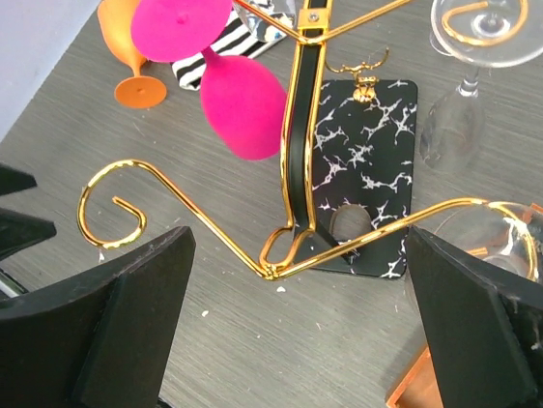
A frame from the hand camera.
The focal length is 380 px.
Operator: does the pink goblet fall within 6 inches of gripper tips
Reply YES or NO.
Robot: NO.
